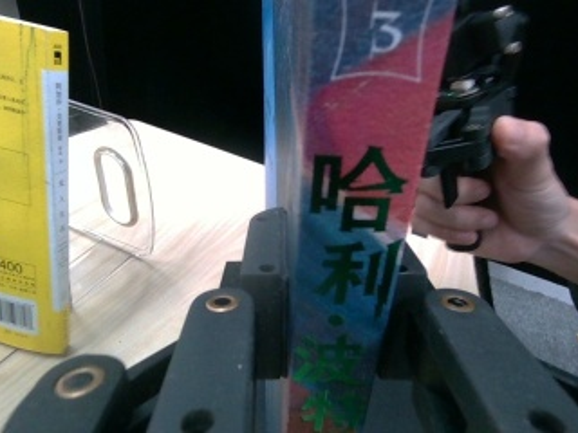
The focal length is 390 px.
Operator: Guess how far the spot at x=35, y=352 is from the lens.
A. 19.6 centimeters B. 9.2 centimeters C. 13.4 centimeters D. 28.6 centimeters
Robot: D
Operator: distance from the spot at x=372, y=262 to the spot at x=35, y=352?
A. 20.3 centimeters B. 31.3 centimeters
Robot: B
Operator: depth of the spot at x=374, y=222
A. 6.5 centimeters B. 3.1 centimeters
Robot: A
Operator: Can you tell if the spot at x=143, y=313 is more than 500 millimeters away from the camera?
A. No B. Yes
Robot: A
